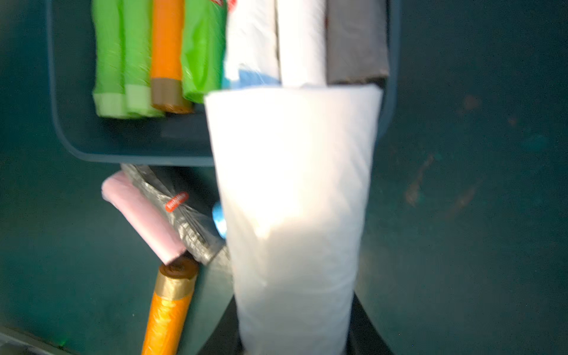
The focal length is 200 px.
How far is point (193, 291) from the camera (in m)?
0.278
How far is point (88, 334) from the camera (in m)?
0.319
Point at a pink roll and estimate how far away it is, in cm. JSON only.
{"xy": [121, 194], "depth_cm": 24.7}
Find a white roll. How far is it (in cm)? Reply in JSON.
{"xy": [300, 14], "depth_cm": 15.2}
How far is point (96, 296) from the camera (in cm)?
31.1
